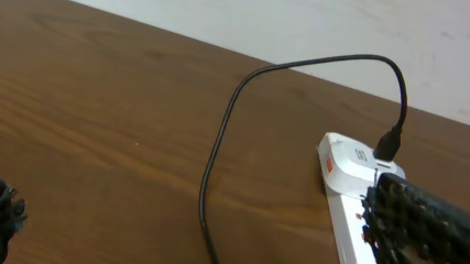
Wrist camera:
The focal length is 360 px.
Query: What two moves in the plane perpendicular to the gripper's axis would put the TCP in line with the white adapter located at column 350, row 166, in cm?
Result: Move 15.0 centimetres right and 13.5 centimetres down.
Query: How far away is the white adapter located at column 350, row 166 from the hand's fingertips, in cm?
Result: Estimated at 27.9 centimetres.
